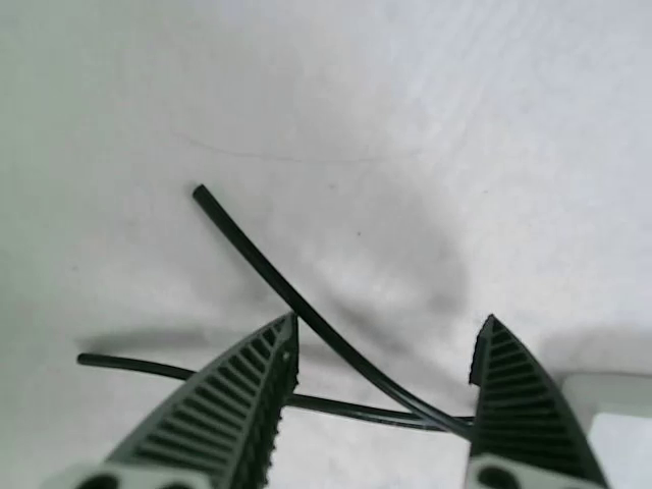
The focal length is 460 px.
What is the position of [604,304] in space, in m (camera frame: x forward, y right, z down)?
(0.125, 0.078, 0.018)

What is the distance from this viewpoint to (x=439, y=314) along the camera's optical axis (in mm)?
128

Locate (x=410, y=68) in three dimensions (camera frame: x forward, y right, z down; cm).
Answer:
(10.7, 2.2, -3.9)

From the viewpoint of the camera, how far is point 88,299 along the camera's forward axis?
0.132 metres

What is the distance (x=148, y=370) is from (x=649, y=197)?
0.141m

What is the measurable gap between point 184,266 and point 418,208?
65mm

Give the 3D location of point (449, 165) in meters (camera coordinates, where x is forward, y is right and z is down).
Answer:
(0.114, 0.033, -0.018)

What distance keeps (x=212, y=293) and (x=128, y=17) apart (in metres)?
0.072

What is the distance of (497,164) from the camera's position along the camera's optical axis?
0.114 meters

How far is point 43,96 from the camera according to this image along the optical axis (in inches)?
4.51

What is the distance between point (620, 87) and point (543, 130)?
19 mm

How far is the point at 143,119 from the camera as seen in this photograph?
0.377 feet

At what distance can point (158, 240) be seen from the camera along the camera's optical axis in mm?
125

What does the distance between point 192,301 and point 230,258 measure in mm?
18

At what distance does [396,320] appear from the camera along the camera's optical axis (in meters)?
0.129

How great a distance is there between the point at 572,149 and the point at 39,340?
0.509 ft

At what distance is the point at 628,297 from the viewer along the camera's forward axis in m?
0.124

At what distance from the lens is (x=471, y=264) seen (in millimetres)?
123
